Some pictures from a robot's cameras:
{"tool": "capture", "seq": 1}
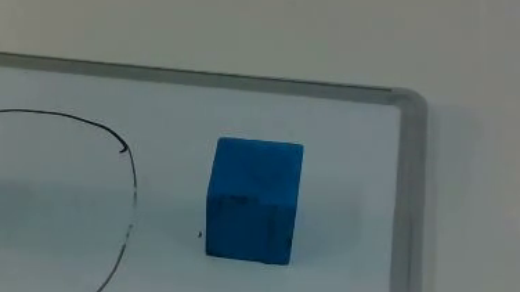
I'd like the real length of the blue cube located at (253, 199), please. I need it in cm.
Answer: 6.8 centimeters
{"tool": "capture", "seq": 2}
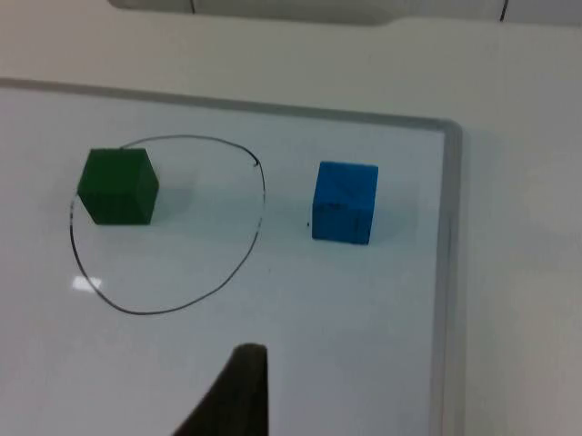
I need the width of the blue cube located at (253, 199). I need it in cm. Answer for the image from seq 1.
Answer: 4.8 centimeters
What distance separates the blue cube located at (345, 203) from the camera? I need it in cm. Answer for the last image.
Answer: 42.9 centimeters
